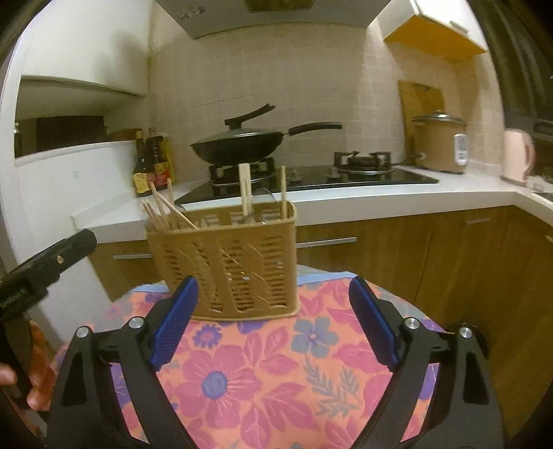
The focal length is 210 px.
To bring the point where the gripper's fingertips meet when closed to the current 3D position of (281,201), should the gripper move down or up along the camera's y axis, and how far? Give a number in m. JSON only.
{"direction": "up", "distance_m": 0.067}

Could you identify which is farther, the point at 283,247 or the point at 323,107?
the point at 323,107

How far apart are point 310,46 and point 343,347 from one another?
1.120 meters

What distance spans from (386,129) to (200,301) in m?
1.057

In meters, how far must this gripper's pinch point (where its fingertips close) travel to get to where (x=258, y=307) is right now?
0.159

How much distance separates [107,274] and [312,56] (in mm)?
1204

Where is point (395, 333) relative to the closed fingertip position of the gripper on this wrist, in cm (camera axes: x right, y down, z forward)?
(4.5, 0.5, -6.5)

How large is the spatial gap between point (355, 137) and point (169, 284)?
96.1 cm

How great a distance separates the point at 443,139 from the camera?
1.904ft

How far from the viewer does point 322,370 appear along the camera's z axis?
7.51 inches

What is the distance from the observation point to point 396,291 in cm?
50.7

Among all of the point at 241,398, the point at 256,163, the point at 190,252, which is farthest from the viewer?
the point at 256,163

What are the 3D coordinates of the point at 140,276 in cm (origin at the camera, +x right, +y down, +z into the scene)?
(-37.5, 14.2, 49.2)

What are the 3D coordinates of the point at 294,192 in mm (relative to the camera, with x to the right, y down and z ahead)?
(41, -72, 469)

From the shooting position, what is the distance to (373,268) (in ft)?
1.549

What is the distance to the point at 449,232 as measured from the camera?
0.436m

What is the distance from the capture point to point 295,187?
483 millimetres

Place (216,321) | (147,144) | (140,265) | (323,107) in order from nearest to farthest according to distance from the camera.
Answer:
(216,321), (140,265), (147,144), (323,107)

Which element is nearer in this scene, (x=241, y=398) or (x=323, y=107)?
(x=241, y=398)

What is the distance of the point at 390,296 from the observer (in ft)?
0.911

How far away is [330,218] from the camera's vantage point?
1.341 ft

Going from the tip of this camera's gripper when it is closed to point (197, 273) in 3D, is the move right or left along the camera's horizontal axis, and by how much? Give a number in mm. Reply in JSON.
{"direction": "left", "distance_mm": 97}

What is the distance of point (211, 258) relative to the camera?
0.768ft

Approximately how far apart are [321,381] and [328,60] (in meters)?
1.125

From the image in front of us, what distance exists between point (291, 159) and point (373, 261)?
639 millimetres

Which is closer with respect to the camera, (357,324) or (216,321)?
(357,324)

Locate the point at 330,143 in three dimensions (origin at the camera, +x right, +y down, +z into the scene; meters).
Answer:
(0.254, -0.379, 0.913)
